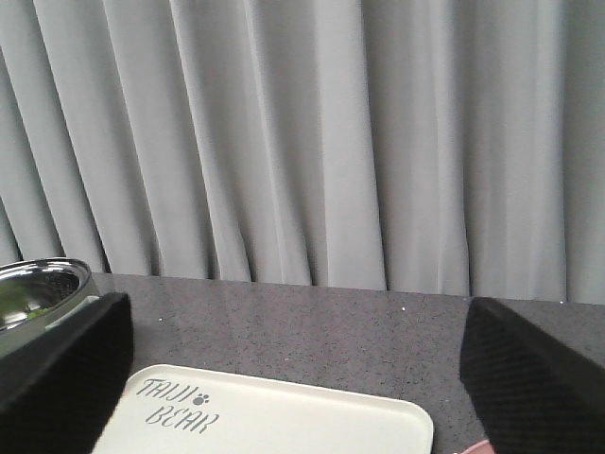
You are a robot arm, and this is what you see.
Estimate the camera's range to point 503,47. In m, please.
0.607 m.

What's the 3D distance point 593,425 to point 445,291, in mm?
694 mm.

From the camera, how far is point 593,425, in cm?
7.3 cm.

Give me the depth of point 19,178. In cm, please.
98.2 cm.

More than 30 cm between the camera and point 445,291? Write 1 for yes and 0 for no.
1

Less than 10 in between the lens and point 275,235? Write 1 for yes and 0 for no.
0

